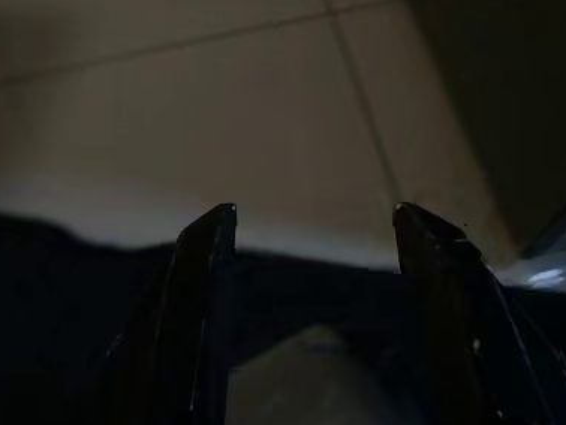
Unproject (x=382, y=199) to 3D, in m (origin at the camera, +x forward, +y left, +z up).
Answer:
(0.574, -0.094, 0.013)

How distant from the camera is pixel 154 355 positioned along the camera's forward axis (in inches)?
2.89

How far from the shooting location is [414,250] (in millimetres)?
102

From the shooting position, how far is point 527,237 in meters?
0.508

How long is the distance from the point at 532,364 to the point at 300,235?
0.490 m

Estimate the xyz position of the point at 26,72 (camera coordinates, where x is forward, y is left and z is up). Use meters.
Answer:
(0.728, 0.316, 0.173)

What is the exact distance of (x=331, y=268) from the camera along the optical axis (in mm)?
545

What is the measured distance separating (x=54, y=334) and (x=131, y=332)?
1.605ft

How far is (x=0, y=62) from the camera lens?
0.738 meters

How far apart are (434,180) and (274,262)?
17.2 centimetres

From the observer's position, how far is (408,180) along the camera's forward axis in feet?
1.907

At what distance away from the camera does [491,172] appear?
549 millimetres

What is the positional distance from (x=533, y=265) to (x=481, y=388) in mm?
506

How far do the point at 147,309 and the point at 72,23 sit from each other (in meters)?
0.750

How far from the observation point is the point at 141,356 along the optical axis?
0.243 ft

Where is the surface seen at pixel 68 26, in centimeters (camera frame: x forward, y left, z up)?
(74.2, 27.1, 23.6)

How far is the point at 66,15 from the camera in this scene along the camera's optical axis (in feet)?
2.449
